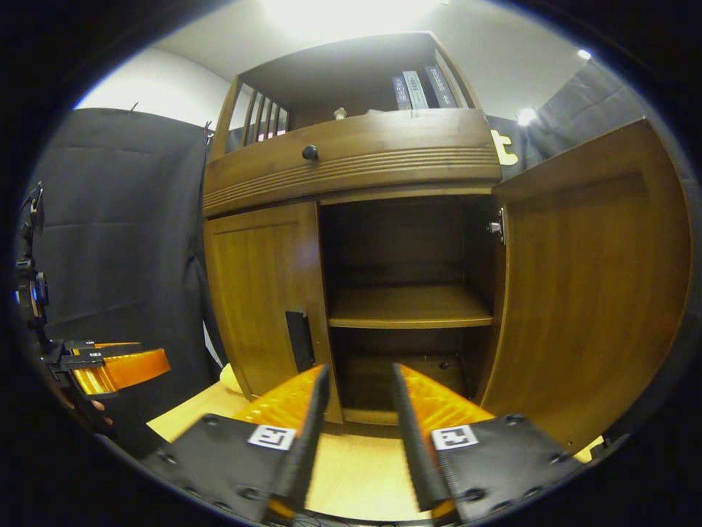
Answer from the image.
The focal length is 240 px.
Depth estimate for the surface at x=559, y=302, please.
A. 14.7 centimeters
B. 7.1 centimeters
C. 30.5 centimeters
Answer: A
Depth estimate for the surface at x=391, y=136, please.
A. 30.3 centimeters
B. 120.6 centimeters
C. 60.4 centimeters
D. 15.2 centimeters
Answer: A
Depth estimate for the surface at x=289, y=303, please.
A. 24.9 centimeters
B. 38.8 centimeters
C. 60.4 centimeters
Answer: B
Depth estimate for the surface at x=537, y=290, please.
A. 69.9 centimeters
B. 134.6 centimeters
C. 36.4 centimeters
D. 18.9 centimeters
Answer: D
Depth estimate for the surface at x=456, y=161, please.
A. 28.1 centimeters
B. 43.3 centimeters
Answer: A
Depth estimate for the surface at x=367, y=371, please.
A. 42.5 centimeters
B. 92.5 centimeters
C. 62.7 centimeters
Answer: C
